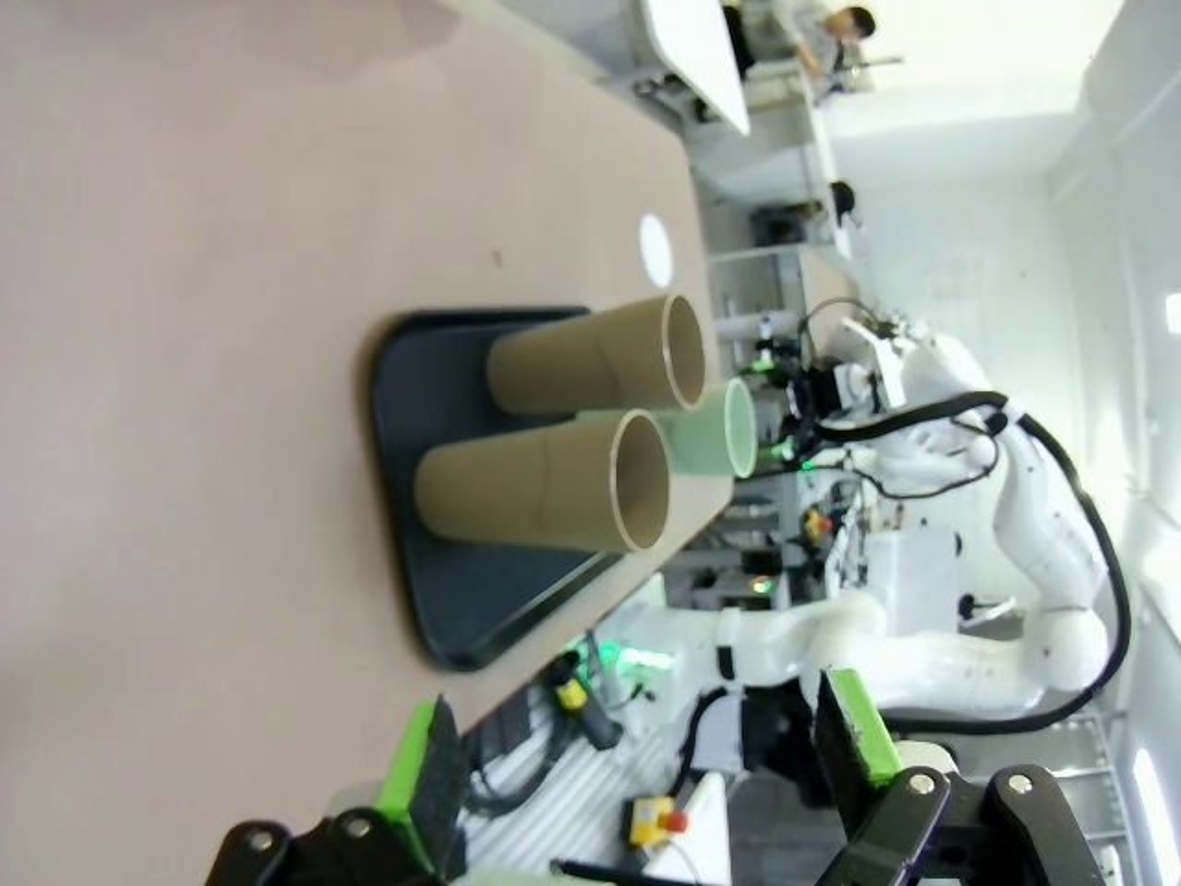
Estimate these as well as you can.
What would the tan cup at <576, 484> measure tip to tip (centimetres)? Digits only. 16.9
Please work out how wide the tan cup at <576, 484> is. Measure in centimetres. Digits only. 7.0
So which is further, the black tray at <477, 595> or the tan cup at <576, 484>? black tray
